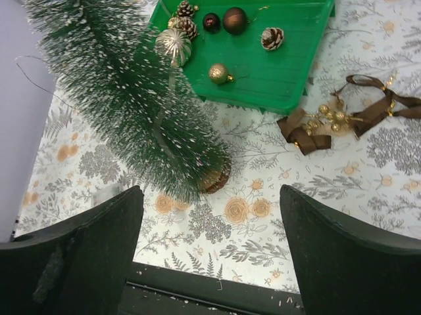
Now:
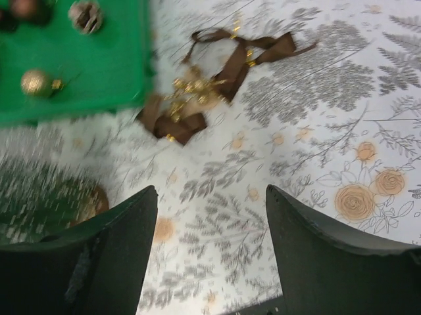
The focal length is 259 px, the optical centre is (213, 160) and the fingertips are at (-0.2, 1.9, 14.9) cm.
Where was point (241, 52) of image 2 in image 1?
[384, 102]
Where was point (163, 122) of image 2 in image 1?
[299, 132]
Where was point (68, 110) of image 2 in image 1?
[229, 98]
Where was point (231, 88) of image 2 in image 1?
[363, 127]
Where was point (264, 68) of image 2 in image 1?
[400, 121]
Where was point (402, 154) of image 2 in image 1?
out of view
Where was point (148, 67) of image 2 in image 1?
[305, 89]
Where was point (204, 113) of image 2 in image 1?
[332, 137]
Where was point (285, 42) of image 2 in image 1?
out of view
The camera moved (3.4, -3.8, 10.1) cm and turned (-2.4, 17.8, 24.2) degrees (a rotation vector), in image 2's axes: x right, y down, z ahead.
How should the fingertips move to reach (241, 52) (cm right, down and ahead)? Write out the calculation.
Match in image 1: (384, 102)
Lens distortion: small, but the shift is too small to rely on once the turn is undone
Depth: about 29.2 cm
Right of the camera = (x - centre x) * depth / focal length = (241 - 213) * 29.2 / 259 = 3.2 cm
Down from the camera = (y - centre y) * depth / focal length = (52 - 160) * 29.2 / 259 = -12.2 cm
Offset = (right, down, depth) - fingertips = (3.2, -12.2, 29.2) - (-0.2, 1.9, 14.9) = (3.4, -14.1, 14.3) cm
Between the fingers? no
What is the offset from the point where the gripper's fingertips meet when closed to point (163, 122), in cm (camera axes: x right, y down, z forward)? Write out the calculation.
Match in image 1: (299, 132)
Lens distortion: small
Without the rotation = (299, 132) rotated by (2.4, -17.8, -24.2) degrees = (198, 107)
Shift in x = 198 - 163 = 35 px
Pixels from centre = 198 - 213 = -15 px
Depth = (focal length * move right - pixels from centre * move ahead) / shift = (259 * 3.4 - (-15) * 10.1) / 35 = (880.6 - (-151.5)) / 35 = 1032.1 / 35 = 29.5 cm
Right of the camera = (x - centre x) * depth / focal length = (163 - 213) * 29.5 / 259 = -5.7 cm
Down from the camera = (y - centre y) * depth / focal length = (122 - 160) * 29.5 / 259 = -4.3 cm
Offset = (right, down, depth) - fingertips = (-5.7, -4.3, 29.5) - (-0.2, 1.9, 14.9) = (-5.5, -6.2, 14.6) cm
Between the fingers? no
